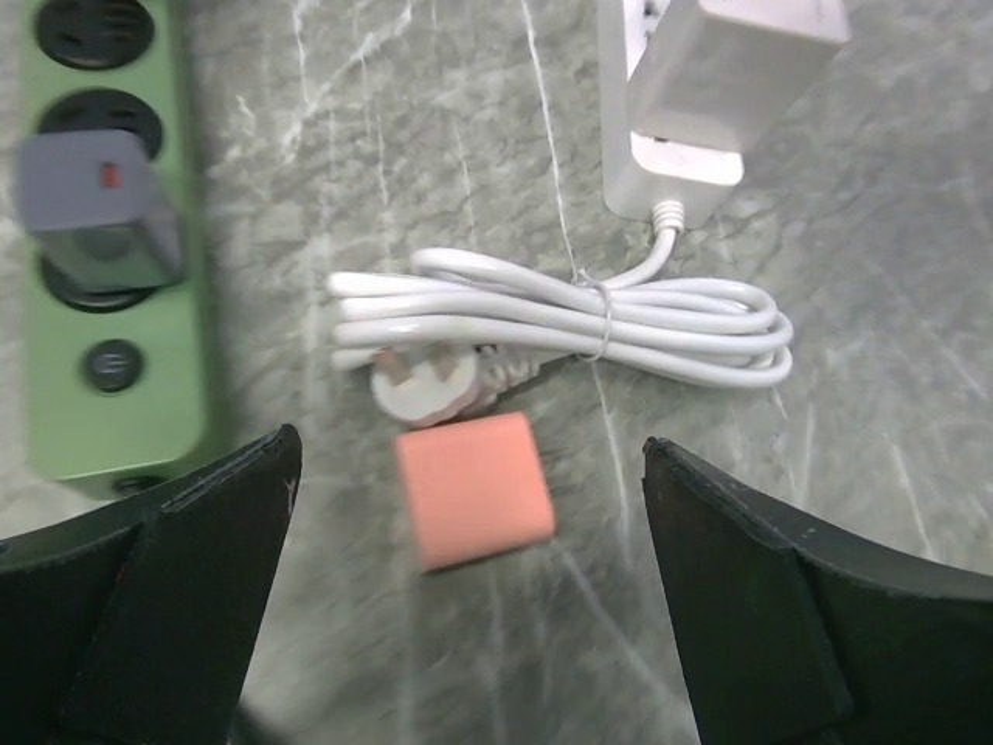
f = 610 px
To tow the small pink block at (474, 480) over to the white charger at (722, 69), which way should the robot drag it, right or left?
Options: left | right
right
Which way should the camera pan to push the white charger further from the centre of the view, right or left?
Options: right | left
left
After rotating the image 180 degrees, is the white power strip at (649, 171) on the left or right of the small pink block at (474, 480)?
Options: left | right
left
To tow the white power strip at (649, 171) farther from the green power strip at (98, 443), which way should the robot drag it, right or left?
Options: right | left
right
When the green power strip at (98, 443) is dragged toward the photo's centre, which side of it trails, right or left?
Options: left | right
left
